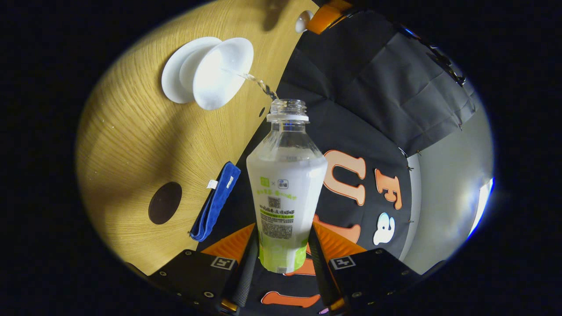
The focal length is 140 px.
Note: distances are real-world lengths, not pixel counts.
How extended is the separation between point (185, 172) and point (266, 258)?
0.208 m

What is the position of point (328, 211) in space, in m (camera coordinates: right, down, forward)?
(0.196, 0.242, 0.540)

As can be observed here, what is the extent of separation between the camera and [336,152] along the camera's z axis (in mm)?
684

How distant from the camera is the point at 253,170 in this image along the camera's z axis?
0.284 feet

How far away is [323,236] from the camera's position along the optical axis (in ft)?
0.333

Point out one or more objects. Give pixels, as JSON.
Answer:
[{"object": "water bottle", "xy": [286, 188]}, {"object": "white teacup", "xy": [222, 72]}]

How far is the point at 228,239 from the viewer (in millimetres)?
96

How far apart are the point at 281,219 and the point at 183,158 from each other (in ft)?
0.636

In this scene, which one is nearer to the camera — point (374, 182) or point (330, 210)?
point (330, 210)

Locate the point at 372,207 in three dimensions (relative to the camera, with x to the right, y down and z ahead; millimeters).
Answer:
(496, 282, 610)

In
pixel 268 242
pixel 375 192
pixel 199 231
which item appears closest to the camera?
pixel 268 242

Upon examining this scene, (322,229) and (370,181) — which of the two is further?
(370,181)

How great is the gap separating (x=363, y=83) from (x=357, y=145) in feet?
1.505

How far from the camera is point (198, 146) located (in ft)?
0.726

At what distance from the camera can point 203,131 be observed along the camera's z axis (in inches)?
8.35

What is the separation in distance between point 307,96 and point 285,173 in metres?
0.768

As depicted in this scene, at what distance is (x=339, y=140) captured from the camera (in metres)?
0.703

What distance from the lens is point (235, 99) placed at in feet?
0.877
